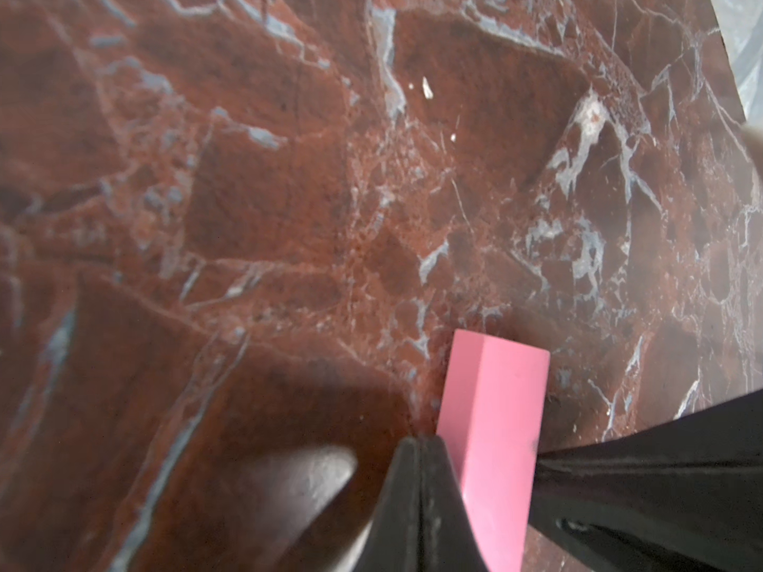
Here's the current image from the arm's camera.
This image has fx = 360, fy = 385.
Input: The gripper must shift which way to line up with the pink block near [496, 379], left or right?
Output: Right.
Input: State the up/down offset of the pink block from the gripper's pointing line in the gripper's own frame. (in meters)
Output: Up 0.015 m.
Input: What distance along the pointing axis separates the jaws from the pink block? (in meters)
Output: 0.011 m.
